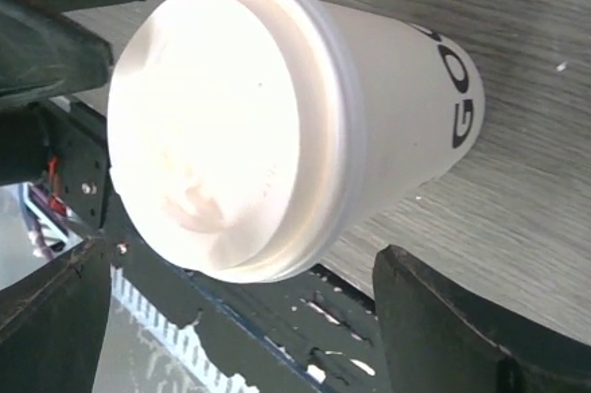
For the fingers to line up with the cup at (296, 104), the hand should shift 1.3 cm to the right.
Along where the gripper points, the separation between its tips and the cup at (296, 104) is 1.9 cm.
